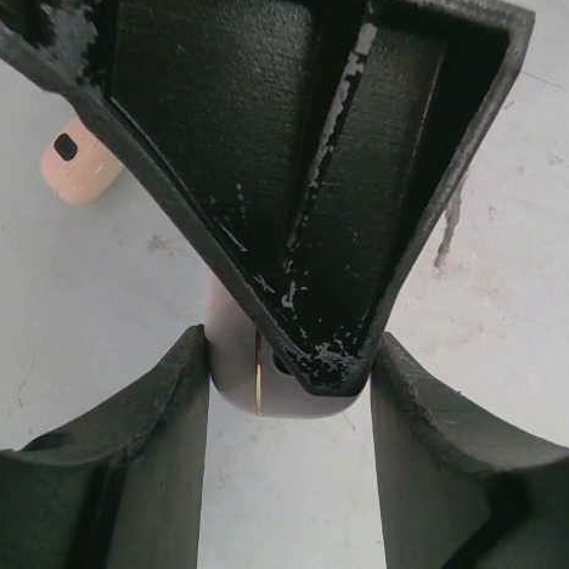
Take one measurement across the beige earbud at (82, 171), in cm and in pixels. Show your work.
Actual span ≈ 4.1 cm
Edge pixels: (53, 142), (102, 191)
Span in pixels = sqrt((102 - 53)^2 + (191 - 142)^2) = 69 px
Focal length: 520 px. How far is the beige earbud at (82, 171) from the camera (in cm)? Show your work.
Depth = focal length * actual span / span in pixels = 520 * 4.1 / 69 = 30.9 cm
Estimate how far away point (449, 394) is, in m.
0.099
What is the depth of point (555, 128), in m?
0.271
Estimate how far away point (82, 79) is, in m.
0.070
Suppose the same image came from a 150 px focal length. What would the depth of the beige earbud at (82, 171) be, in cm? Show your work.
Depth = focal length * actual span / span in pixels = 150 * 4.1 / 69 = 8.9 cm
